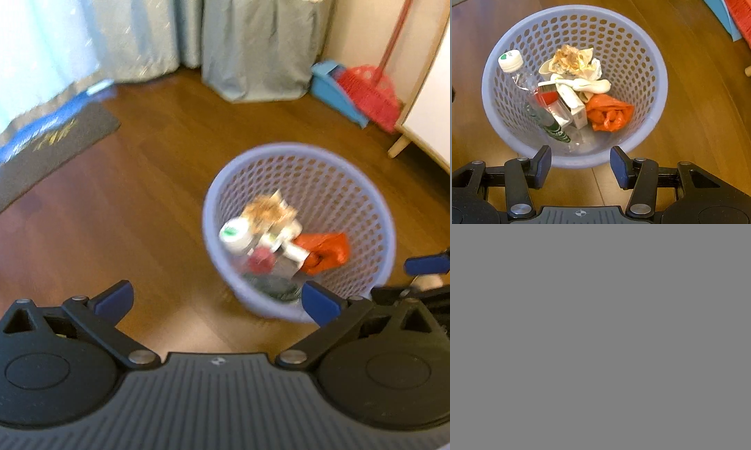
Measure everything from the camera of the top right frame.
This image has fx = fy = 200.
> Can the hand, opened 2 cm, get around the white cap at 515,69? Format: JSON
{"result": false}
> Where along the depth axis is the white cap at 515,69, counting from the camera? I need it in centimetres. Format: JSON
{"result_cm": 26.7}
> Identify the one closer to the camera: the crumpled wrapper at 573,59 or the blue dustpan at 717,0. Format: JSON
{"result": "crumpled wrapper"}
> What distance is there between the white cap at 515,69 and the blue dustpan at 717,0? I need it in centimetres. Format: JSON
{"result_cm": 71.2}
